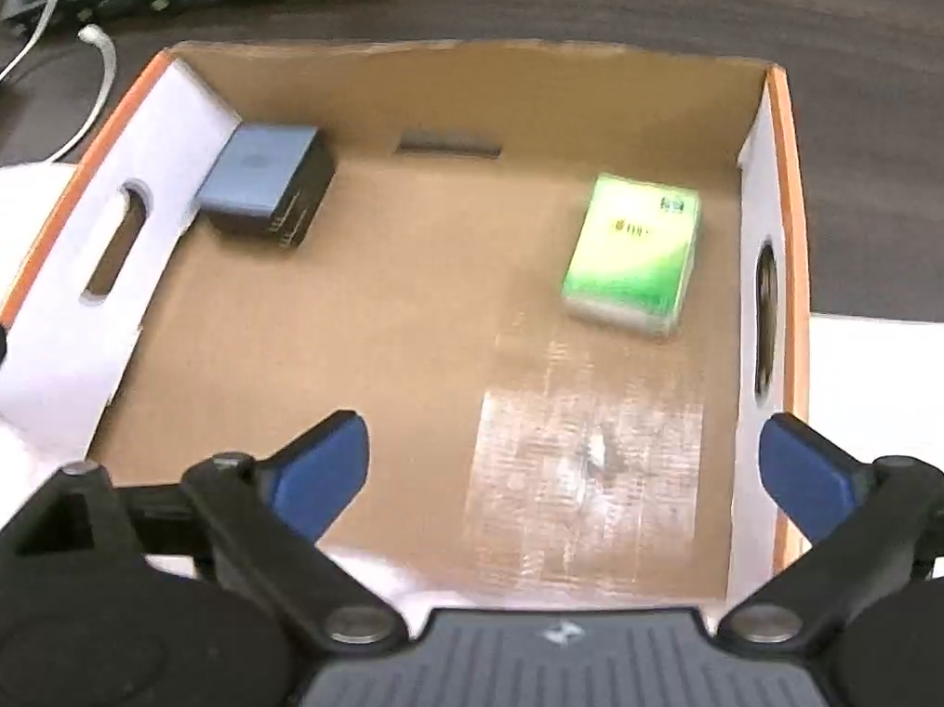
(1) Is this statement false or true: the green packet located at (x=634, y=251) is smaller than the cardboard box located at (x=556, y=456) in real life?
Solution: true
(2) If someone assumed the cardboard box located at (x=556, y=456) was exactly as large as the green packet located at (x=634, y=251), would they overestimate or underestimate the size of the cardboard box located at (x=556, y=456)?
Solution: underestimate
